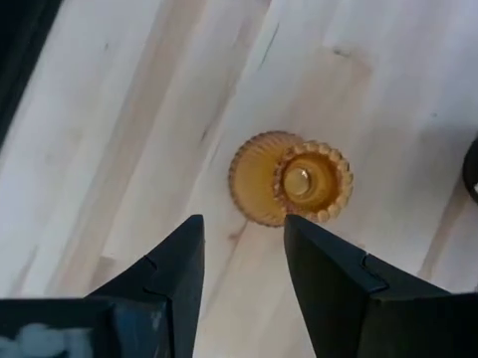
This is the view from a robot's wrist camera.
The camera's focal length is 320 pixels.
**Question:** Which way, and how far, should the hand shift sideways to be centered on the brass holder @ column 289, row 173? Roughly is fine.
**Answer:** right 2 centimeters

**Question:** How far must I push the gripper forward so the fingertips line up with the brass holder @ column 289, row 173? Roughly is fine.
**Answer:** approx. 5 centimeters

